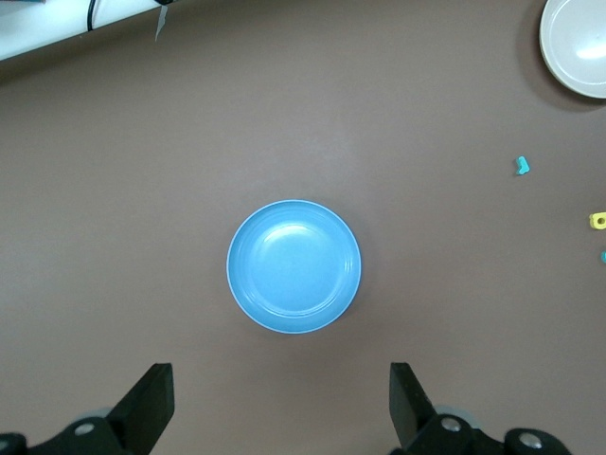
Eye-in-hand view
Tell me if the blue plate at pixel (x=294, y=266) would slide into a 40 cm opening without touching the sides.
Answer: yep
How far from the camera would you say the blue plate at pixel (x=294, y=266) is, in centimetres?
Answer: 55.7
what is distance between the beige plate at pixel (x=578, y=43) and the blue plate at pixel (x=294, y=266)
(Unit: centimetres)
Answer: 54.2
